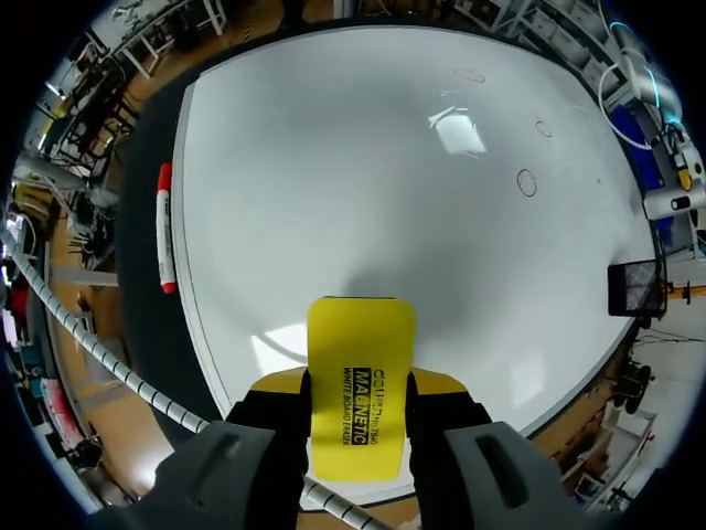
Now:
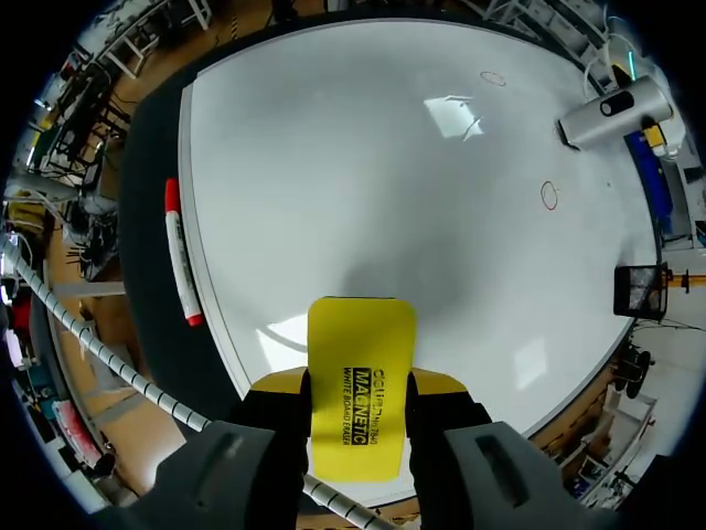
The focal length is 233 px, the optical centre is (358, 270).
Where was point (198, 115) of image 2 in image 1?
[195, 110]
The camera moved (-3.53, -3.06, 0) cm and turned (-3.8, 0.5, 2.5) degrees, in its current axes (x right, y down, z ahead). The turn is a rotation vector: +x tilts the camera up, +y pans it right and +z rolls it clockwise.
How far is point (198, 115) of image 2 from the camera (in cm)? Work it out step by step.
In image 1: (195, 110)
Lens distortion: too large to triangulate
Depth by eye ~ 16.9 cm
